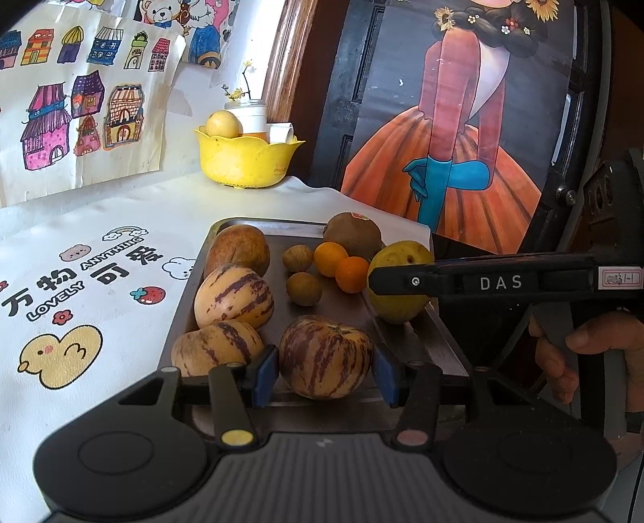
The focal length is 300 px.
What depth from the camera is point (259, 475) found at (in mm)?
47

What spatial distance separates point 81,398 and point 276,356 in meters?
0.122

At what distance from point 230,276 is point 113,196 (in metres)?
0.364

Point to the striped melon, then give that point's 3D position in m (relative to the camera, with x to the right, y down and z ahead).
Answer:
[324, 356], at (0.000, 0.034, 0.126)

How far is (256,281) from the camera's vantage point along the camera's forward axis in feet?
0.591

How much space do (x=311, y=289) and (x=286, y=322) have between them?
35 millimetres

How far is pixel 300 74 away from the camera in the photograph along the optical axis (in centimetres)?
53.8

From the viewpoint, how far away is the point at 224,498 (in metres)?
0.040

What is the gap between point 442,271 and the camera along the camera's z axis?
0.137 metres

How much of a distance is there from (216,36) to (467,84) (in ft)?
2.117

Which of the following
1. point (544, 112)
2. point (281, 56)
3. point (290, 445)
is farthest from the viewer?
point (544, 112)

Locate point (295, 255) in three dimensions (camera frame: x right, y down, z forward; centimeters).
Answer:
(-2.7, -2.1, 28.1)

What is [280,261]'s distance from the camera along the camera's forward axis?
1.000ft

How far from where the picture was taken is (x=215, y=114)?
0.409 meters

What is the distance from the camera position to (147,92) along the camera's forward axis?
0.347 meters

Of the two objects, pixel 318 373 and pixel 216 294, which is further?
pixel 216 294

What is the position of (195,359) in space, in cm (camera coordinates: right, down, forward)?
(-6.1, 3.9, 12.8)

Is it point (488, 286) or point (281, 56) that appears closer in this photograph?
point (488, 286)
